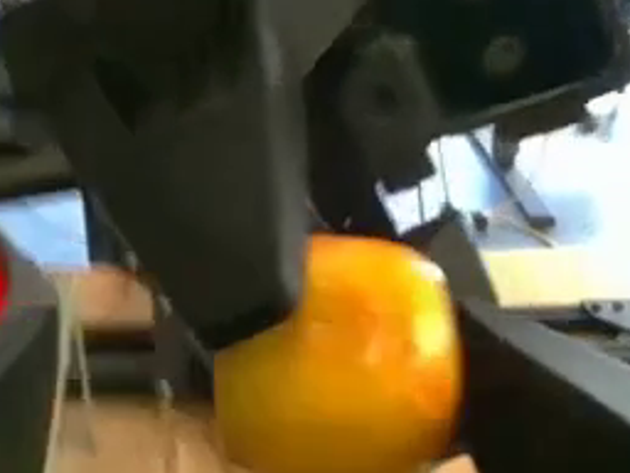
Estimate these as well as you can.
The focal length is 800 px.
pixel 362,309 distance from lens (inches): 3.6
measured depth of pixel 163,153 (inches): 3.9
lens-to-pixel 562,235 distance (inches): 101.3
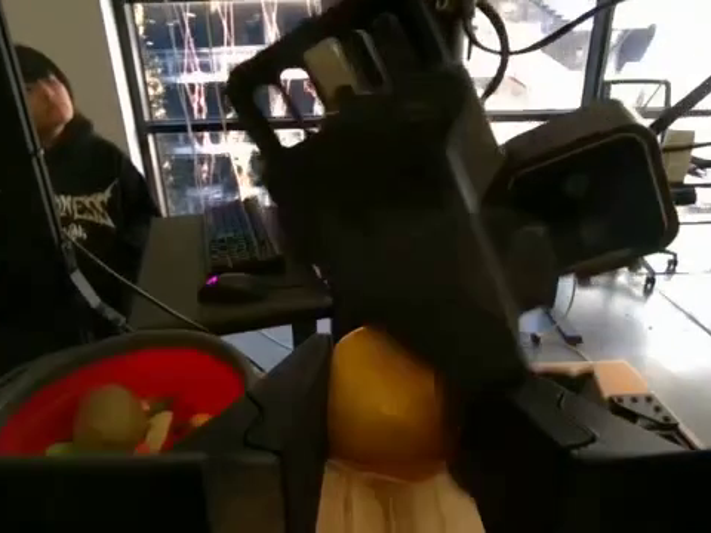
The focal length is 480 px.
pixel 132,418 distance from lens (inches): 15.1
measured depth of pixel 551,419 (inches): 2.6
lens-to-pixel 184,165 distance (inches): 141.9
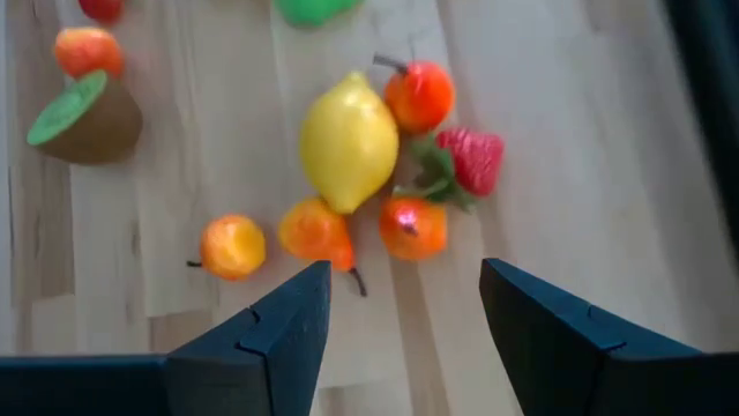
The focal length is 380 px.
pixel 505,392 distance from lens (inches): 6.3
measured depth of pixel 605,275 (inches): 6.2
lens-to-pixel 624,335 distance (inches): 2.5
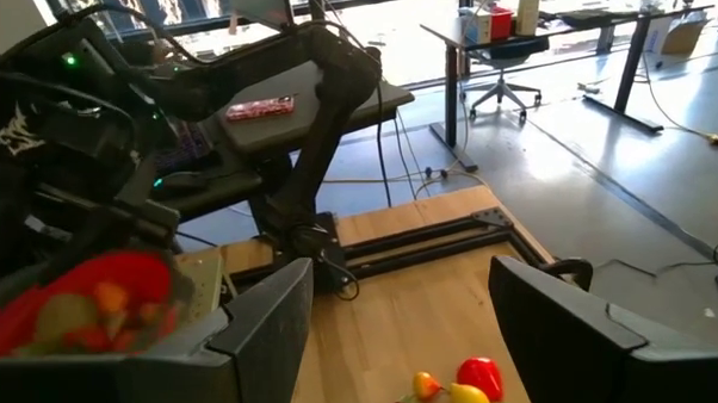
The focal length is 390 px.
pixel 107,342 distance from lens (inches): 14.9
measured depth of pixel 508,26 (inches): 81.5
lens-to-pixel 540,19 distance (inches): 88.8
